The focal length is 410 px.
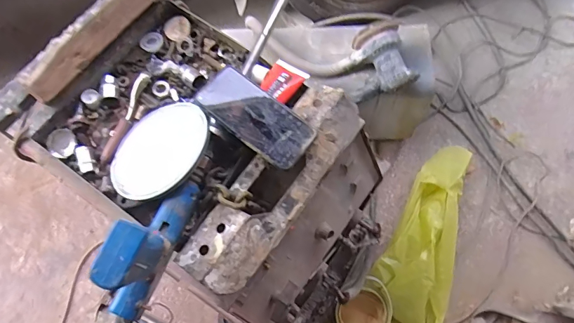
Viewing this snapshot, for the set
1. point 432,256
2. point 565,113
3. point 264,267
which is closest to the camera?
point 264,267

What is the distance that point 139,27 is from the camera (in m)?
0.644

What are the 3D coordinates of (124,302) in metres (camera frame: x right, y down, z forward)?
(-0.185, 0.160, 0.464)

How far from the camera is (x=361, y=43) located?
113.0cm

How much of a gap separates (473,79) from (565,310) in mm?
861

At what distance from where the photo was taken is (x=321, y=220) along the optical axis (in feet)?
2.213

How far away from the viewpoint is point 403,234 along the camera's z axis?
133.2 cm

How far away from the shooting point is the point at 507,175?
1462mm

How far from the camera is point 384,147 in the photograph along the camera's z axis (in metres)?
1.518

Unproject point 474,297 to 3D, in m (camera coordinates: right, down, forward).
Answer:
(0.607, 0.439, 1.321)

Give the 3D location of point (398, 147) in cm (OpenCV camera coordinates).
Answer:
(41.6, -5.3, 151.7)

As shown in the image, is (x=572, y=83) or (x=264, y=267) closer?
(x=264, y=267)

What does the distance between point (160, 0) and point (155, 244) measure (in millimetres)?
404

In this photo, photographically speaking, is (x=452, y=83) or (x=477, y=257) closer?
(x=477, y=257)

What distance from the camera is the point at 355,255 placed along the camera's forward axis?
4.191ft

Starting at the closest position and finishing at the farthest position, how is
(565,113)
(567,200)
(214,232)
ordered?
(214,232)
(567,200)
(565,113)

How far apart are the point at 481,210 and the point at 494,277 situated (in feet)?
0.749

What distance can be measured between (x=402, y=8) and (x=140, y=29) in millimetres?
1291

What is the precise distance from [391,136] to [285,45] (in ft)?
1.611

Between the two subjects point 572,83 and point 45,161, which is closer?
point 45,161

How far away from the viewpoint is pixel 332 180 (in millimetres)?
652

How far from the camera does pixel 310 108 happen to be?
57.9 centimetres

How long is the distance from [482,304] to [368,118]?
27.57 inches
